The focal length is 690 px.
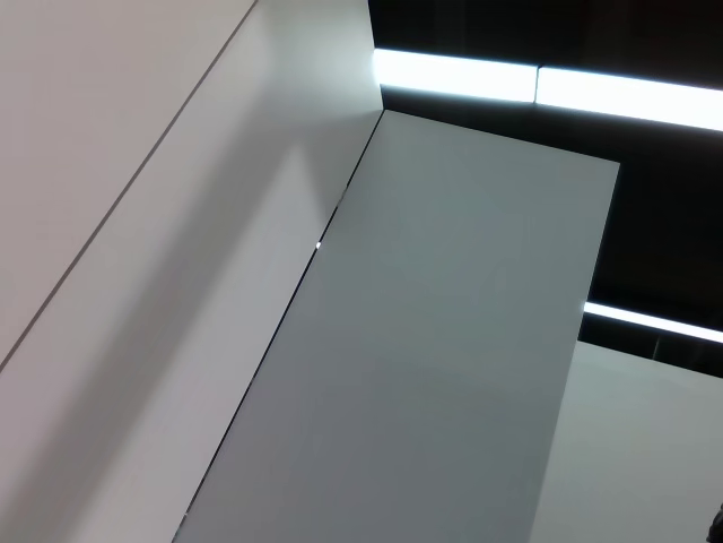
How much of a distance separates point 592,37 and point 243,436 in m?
2.670

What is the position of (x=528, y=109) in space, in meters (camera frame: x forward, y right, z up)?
(3.424, 0.861, 0.821)

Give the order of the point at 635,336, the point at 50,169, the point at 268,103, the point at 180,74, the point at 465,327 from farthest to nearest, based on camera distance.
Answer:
the point at 635,336, the point at 465,327, the point at 268,103, the point at 180,74, the point at 50,169

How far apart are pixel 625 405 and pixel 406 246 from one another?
223.3cm

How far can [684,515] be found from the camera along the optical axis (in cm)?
264.8

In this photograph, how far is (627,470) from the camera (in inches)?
108.60

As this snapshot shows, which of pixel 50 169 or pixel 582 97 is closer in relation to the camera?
pixel 50 169

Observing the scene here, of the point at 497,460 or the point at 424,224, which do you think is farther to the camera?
the point at 424,224

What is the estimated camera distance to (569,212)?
106.8 centimetres

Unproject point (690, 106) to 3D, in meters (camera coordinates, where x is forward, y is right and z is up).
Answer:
(2.844, 1.377, 0.688)

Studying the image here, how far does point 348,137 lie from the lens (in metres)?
1.075

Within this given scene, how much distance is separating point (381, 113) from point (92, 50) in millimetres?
707

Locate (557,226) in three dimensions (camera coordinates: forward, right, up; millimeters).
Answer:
(1055, 310, 74)

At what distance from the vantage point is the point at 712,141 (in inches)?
124.46

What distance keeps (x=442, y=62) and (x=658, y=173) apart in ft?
4.158

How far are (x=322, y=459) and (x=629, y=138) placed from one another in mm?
2941

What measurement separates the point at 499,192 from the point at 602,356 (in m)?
2.210

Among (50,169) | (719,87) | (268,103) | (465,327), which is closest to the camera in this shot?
(50,169)

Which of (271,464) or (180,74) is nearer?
(180,74)

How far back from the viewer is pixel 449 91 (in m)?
3.170

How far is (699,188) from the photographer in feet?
11.261

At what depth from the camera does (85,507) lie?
67.0 centimetres

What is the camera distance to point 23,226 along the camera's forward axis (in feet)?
1.696
